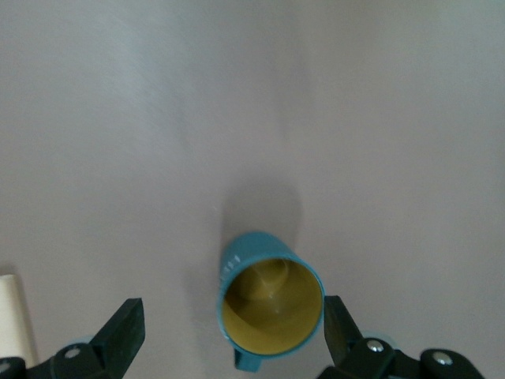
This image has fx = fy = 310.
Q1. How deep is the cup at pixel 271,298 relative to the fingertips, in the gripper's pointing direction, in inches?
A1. 5.0 in

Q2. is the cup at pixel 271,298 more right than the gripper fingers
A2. Yes

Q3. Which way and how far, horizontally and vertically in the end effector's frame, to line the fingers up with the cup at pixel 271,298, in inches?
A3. 1.1 in to the right / 2.4 in down

